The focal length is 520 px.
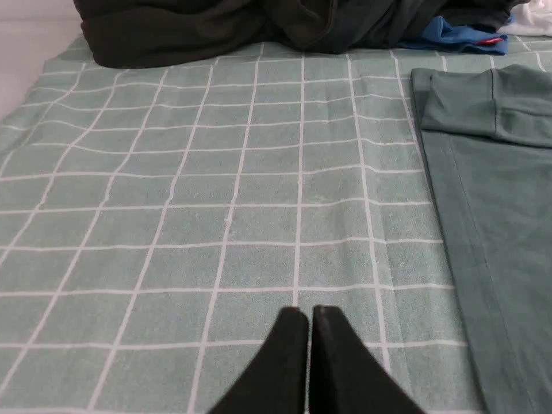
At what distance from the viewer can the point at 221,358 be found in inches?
10.61

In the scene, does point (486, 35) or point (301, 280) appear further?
point (486, 35)

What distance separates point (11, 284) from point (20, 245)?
0.119ft

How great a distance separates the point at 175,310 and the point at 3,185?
20.5 cm

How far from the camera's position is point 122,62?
58.1cm

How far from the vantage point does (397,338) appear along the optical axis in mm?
269

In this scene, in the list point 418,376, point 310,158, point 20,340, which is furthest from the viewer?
point 310,158

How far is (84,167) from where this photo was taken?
42.5cm

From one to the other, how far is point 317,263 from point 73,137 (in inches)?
10.49

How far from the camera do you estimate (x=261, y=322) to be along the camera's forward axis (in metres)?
0.285

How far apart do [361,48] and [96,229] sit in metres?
0.360

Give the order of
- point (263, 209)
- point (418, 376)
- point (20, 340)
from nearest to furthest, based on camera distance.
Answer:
1. point (418, 376)
2. point (20, 340)
3. point (263, 209)

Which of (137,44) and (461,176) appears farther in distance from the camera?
(137,44)

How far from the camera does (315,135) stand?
43.8 centimetres

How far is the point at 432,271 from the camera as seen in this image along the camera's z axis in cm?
30.4

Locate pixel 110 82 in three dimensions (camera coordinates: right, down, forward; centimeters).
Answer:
(-17.2, -13.0, 55.2)

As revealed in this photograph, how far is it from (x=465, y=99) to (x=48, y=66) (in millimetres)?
446

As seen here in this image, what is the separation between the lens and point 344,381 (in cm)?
8.2

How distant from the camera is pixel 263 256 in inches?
12.88

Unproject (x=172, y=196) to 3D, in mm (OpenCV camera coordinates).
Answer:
(-76, -7, 384)

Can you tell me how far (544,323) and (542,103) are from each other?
0.240 m

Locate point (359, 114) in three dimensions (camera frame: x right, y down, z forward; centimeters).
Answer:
(7.4, -8.3, 46.0)

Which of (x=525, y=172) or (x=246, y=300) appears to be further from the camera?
(x=525, y=172)
